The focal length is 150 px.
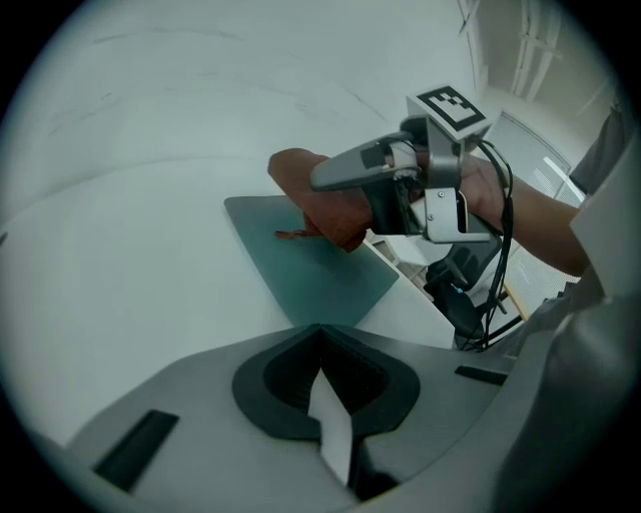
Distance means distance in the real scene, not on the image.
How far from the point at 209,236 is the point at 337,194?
14.9cm

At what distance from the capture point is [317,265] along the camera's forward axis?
164 mm

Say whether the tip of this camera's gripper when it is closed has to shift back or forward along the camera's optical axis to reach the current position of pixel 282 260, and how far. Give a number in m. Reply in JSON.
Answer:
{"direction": "forward", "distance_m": 0.043}

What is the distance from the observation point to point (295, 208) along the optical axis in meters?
0.224

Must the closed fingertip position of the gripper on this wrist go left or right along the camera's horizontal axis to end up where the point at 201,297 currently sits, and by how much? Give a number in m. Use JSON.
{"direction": "left", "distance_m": 0.108}

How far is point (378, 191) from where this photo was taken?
0.153 meters

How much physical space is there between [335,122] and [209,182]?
0.481 metres

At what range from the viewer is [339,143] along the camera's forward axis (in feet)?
1.705

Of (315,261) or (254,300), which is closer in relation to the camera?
(254,300)

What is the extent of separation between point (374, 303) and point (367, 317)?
20mm

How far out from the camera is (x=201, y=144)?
0.876ft

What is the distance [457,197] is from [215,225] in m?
0.259

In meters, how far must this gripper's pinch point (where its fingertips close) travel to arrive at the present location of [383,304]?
0.088

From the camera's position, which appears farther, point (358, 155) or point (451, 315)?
point (451, 315)

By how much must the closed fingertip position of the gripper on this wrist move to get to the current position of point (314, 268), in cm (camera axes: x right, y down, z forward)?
(-1.4, -4.0, 5.0)

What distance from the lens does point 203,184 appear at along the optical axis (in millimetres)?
212

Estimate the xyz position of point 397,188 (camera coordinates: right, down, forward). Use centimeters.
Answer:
(8.2, -7.2, 14.5)

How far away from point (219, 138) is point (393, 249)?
117.9 cm

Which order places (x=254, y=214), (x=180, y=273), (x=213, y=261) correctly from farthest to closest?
1. (x=254, y=214)
2. (x=213, y=261)
3. (x=180, y=273)

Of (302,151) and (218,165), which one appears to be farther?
(218,165)

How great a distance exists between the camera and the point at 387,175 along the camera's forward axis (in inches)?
4.80

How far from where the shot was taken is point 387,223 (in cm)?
16.4

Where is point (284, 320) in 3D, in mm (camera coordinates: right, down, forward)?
(-30, 55, 120)

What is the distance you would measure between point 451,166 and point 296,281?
16.6 centimetres

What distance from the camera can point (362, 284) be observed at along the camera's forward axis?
0.556ft

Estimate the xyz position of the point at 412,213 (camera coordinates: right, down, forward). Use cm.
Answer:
(8.9, -4.1, 13.2)

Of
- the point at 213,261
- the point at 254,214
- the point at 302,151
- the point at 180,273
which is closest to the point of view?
the point at 180,273
